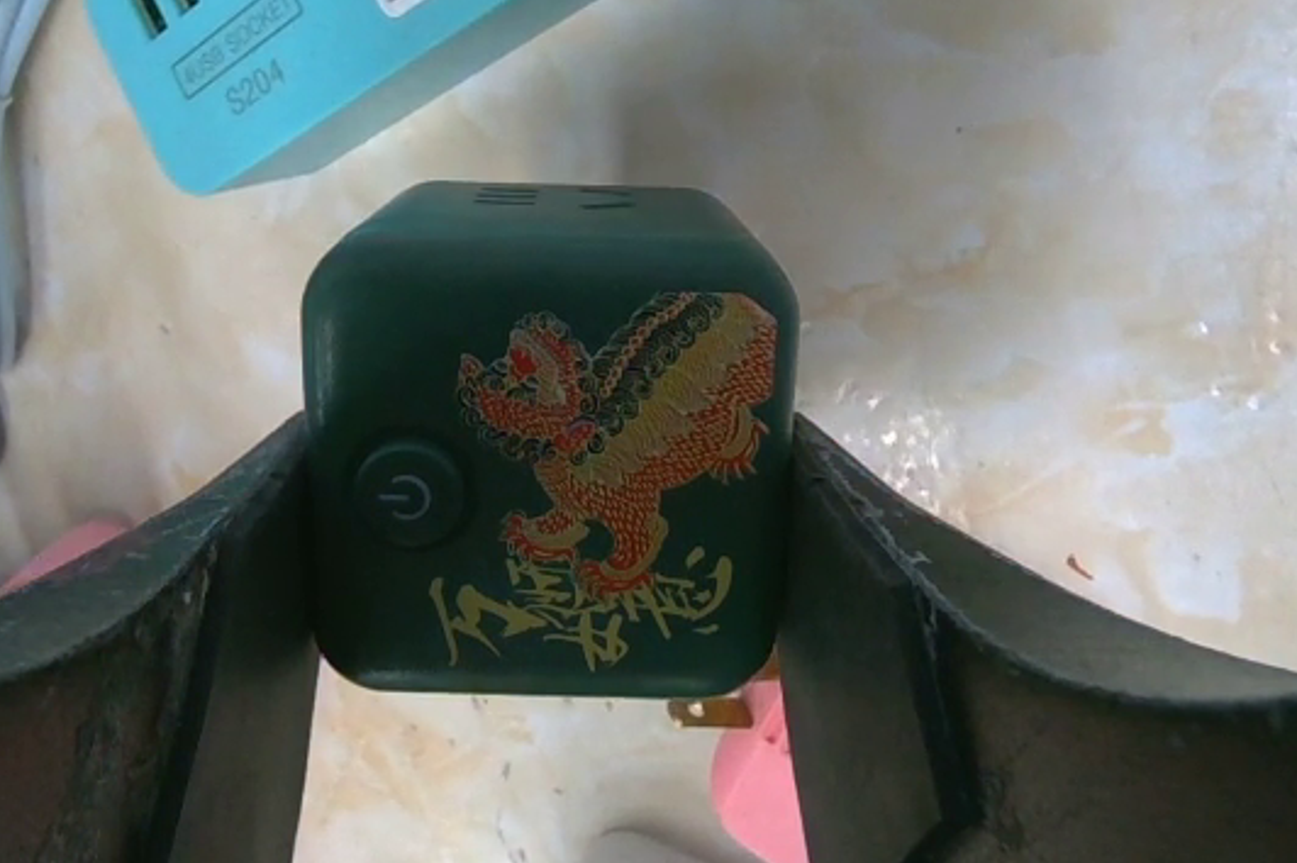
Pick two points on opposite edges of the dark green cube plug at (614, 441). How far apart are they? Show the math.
True span ~ 5.3 cm
Opposite edges: (314, 433), (789, 447)
Apparent span = sqrt((789 - 314)**2 + (447 - 433)**2) = 475 px
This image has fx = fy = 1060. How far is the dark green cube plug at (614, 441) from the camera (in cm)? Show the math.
Distance from the camera = focal length * true span / apparent span = 1060 * 5.3 / 475 = 11.8 cm
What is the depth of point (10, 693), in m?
0.060
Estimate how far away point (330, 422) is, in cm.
11.7
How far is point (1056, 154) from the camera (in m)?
0.162
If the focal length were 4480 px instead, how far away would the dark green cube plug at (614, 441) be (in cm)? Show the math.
Distance from the camera = focal length * true span / apparent span = 4480 * 5.3 / 475 = 50.0 cm
